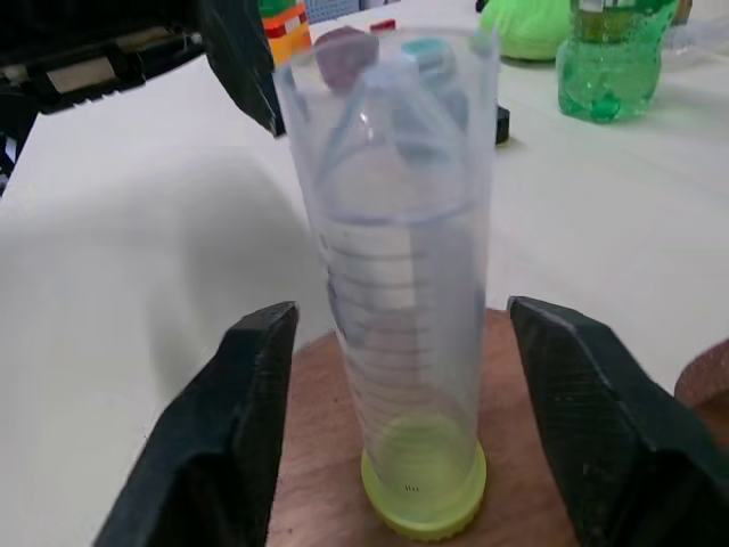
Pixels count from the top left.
Input: Of the two, the surface at (253, 31) and the surface at (156, 21), which one is farther back?
Output: the surface at (156, 21)
Input: Which has the larger depth value, the surface at (617, 83) or the surface at (376, 174)?
Output: the surface at (617, 83)
Input: If I'm looking through this camera, how far away is the surface at (288, 222)?
Output: 10.7 inches
Input: How far is the surface at (236, 339) from me, looking through this camera?
Output: 3.0 inches
Input: Tell me the distance from the viewpoint to the surface at (469, 489).
Output: 4.5 inches
